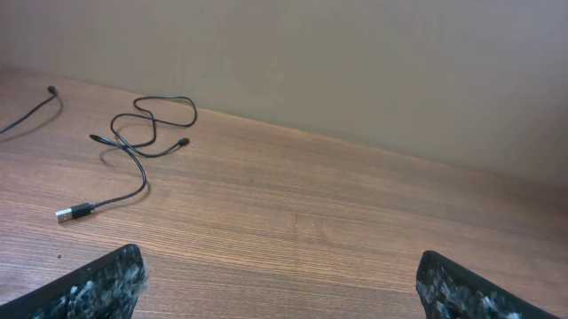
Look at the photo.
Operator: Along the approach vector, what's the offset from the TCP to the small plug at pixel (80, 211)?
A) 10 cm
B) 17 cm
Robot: B
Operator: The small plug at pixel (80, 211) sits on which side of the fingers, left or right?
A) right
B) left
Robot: B
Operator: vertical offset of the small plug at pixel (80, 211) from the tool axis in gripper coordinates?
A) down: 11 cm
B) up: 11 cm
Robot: A
